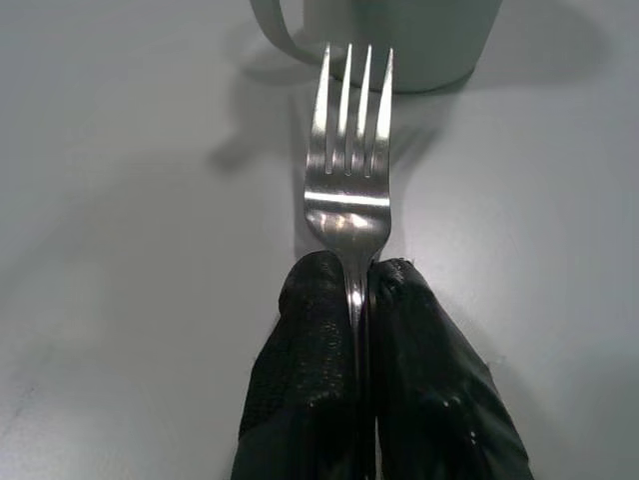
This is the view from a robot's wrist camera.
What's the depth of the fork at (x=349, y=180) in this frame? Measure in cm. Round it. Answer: That's 12 cm.
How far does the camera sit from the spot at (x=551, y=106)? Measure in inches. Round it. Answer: 6 in or so.
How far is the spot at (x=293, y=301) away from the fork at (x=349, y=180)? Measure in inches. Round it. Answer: About 2 in.
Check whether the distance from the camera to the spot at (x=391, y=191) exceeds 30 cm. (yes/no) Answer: No
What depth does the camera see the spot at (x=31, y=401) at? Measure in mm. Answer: Close to 97 mm.
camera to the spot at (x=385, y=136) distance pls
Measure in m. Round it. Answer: Approximately 0.12 m.
